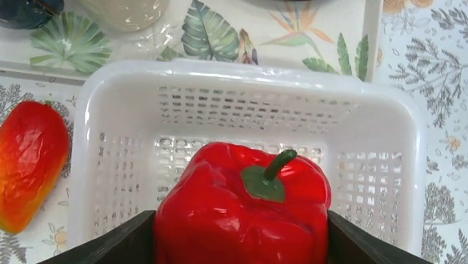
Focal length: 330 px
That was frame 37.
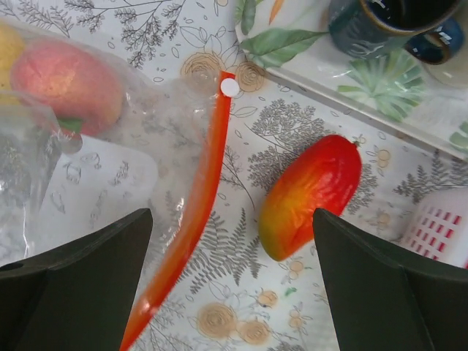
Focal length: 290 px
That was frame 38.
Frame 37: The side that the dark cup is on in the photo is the left.
